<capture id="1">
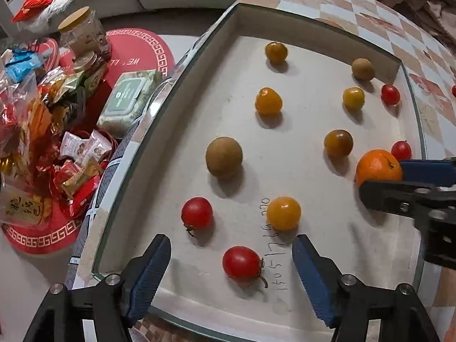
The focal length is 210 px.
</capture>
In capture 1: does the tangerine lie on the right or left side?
right
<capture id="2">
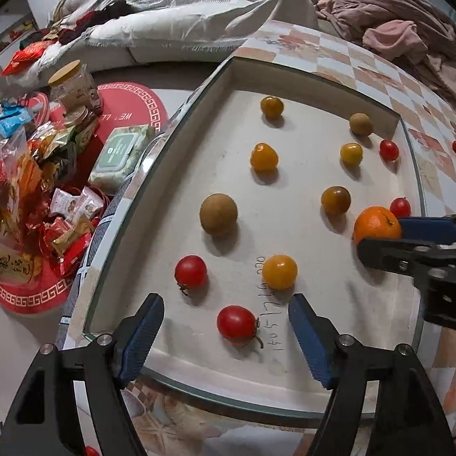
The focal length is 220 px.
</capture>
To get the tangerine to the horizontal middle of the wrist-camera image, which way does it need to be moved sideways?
left
